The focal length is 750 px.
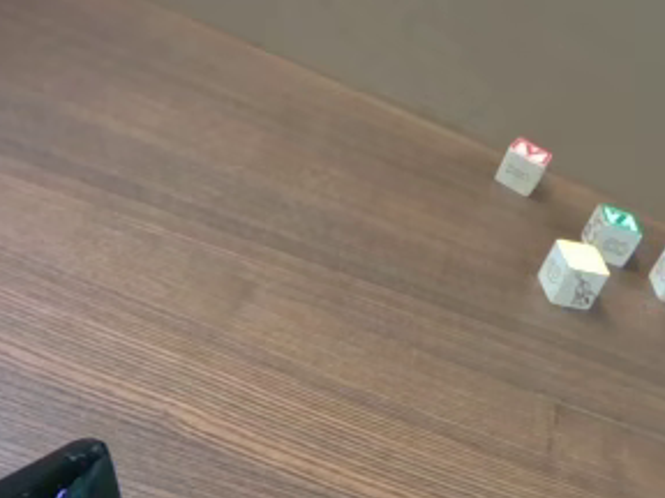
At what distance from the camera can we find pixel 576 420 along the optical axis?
37.1cm

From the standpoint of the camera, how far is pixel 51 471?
0.299 ft

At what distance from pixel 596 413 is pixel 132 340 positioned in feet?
0.752

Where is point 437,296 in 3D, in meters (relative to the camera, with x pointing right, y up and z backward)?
(0.060, -0.027, -0.425)

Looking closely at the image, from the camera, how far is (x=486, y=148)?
61.0cm

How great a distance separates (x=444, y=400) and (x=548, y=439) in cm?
5.5

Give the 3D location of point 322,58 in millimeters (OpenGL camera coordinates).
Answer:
(-7, 157, -627)

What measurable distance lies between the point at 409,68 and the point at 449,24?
5.0cm

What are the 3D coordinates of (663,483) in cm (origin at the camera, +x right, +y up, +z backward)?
(16.3, -11.7, -35.1)

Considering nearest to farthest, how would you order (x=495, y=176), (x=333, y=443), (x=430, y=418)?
1. (x=333, y=443)
2. (x=430, y=418)
3. (x=495, y=176)

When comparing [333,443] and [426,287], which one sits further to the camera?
[426,287]

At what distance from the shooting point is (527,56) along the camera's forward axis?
57.5 centimetres

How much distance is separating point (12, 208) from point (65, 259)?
42 millimetres

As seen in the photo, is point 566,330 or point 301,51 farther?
point 301,51

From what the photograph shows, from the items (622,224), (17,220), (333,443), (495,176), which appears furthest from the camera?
(495,176)

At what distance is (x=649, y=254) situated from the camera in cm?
54.4

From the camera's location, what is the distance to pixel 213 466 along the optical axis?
0.299 meters

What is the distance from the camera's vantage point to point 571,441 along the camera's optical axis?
35.8cm

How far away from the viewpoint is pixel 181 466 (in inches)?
11.64

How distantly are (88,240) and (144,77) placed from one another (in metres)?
0.187

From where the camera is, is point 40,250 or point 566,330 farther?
point 566,330

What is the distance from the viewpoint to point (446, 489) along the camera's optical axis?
0.317 metres
